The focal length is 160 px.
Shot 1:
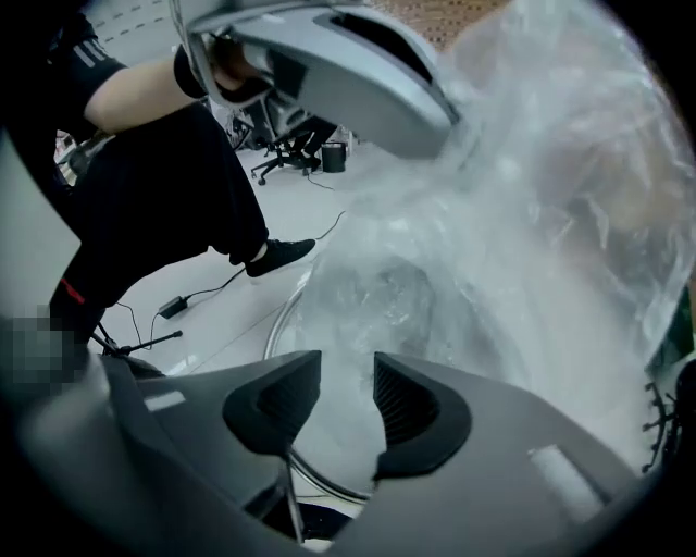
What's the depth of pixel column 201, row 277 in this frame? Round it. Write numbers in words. fifty-seven centimetres
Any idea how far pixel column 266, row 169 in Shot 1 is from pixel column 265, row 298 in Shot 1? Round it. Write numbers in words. one hundred thirty-seven centimetres
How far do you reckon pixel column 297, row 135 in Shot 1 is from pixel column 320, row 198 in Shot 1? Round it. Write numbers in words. eighty-eight centimetres
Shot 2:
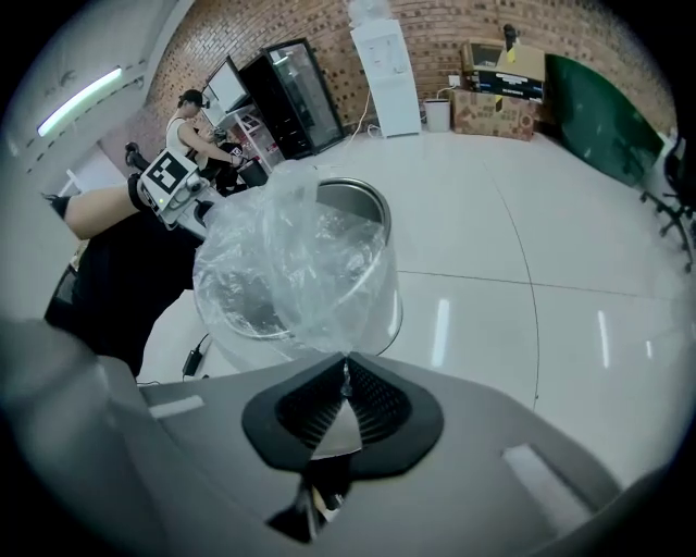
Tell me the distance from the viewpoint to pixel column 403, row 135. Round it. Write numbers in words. one hundred three centimetres
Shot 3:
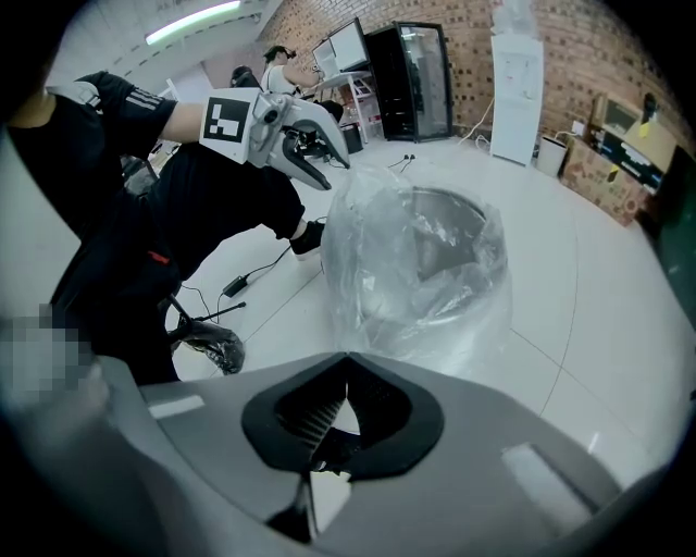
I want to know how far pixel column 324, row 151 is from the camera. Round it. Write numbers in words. one hundred forty-nine centimetres
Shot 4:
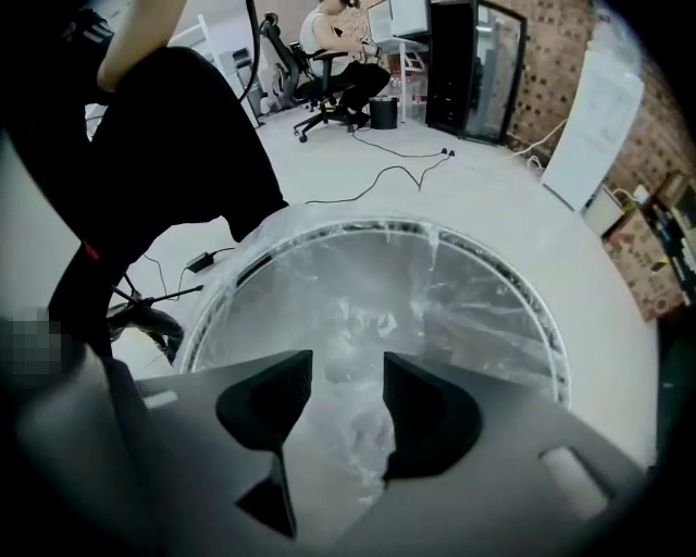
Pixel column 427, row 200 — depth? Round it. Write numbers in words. fifty-five centimetres
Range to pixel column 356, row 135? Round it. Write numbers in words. one hundred five centimetres
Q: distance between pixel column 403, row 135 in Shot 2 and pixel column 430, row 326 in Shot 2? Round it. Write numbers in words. one hundred forty-one centimetres
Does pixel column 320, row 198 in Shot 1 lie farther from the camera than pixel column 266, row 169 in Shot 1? no
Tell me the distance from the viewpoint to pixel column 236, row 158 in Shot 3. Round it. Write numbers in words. sixteen centimetres
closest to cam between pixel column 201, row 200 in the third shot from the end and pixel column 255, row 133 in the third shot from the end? pixel column 201, row 200 in the third shot from the end
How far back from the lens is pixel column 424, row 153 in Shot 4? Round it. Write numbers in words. seventy-six centimetres
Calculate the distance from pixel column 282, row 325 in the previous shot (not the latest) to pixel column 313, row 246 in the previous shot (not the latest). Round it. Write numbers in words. thirty-four centimetres
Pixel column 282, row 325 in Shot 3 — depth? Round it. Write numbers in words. fifty-three centimetres
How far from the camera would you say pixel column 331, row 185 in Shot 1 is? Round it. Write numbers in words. one hundred sixteen centimetres
